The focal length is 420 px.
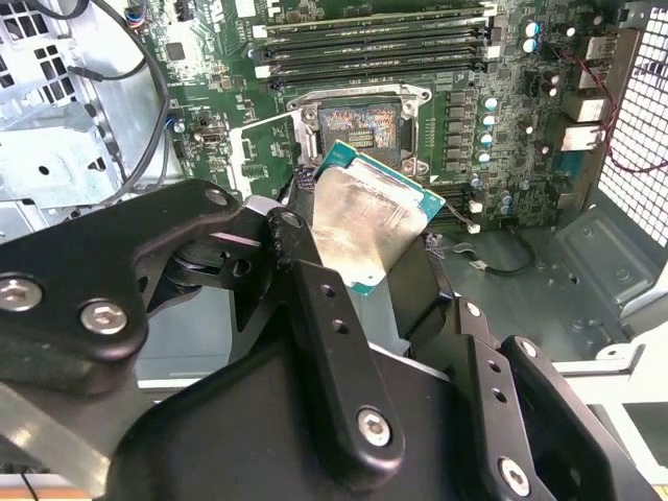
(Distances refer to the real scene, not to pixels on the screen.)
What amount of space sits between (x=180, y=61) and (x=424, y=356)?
0.871ft

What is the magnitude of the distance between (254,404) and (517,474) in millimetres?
44

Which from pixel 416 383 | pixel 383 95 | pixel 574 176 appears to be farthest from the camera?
pixel 574 176

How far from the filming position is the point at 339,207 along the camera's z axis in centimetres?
14.2

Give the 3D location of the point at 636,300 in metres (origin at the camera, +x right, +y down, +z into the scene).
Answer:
(0.167, 0.028, 0.225)

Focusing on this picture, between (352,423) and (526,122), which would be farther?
(526,122)

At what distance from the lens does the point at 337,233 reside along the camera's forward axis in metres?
0.14

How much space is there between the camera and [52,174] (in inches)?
9.58

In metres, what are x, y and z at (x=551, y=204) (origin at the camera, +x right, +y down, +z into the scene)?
(0.179, -0.036, 0.335)

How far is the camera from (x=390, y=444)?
0.06 meters

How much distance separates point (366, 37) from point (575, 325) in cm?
22.9

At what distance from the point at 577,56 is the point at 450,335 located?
250 millimetres

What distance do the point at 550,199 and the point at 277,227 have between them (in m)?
0.29

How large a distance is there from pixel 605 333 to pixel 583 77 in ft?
0.54

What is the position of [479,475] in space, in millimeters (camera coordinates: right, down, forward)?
(23, 36, 65)

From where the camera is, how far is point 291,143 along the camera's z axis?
1.032 feet

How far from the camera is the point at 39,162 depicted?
0.24 metres

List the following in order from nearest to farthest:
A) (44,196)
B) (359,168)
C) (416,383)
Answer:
(416,383) < (359,168) < (44,196)

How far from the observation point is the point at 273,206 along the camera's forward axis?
121mm

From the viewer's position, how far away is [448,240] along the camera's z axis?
356mm

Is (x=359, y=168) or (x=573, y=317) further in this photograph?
(x=573, y=317)

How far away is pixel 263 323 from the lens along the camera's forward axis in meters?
0.10

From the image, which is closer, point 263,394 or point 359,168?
point 263,394
